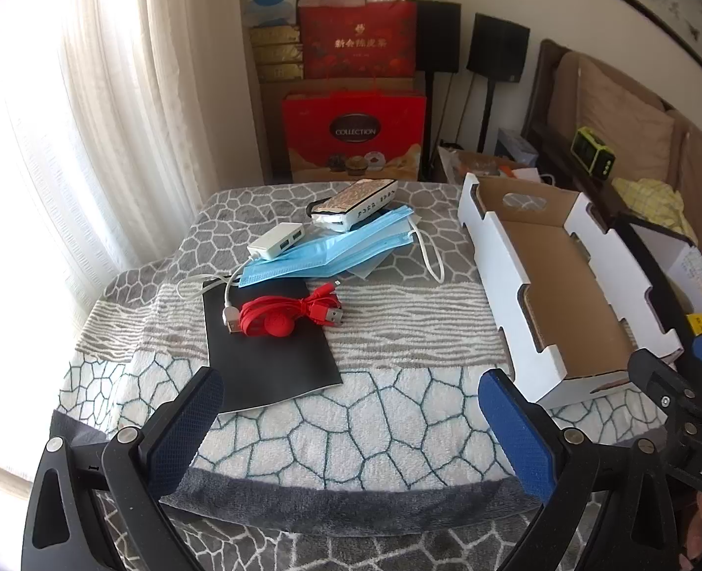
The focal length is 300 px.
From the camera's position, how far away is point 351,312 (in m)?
0.268

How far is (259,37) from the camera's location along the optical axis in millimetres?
532

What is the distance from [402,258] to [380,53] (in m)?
0.580

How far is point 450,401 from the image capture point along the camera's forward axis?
0.208 metres

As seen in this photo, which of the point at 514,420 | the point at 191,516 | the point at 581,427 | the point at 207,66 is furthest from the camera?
the point at 207,66

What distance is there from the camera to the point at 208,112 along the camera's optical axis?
0.378 m

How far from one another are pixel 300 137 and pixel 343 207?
0.444 m

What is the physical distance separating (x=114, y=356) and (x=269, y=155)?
64.1 cm

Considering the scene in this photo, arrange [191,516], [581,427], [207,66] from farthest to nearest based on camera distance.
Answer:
[207,66] > [581,427] > [191,516]

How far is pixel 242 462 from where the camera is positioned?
7.06 inches

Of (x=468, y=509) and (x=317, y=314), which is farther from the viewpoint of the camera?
(x=317, y=314)

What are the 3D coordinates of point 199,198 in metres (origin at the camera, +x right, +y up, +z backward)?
(-0.233, 0.134, -0.416)

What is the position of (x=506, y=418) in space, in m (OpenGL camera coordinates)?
(0.049, -0.042, -0.081)

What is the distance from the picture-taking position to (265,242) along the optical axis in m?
0.305

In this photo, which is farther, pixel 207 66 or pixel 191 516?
pixel 207 66

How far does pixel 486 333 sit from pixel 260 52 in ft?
2.516

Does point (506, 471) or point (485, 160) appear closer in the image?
point (506, 471)

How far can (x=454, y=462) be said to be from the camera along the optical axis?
0.176 m

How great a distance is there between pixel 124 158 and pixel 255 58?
1.513 ft

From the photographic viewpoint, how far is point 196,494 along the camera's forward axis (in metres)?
0.158

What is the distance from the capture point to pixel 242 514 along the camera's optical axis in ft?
0.502

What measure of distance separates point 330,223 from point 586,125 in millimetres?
968

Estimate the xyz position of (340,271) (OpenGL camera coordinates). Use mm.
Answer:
(-9, 13, -279)
